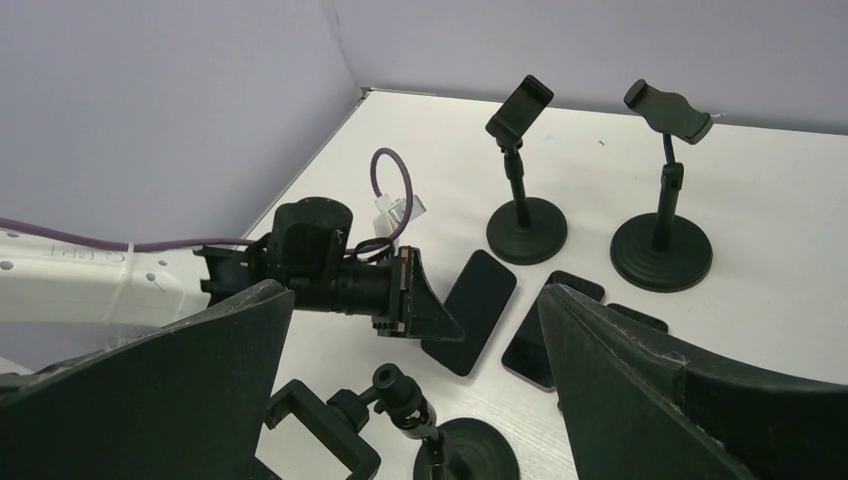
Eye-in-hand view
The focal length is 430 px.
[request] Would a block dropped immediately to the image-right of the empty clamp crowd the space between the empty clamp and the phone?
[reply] Yes.
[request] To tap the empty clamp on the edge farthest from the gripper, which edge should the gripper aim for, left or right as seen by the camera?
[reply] Left.
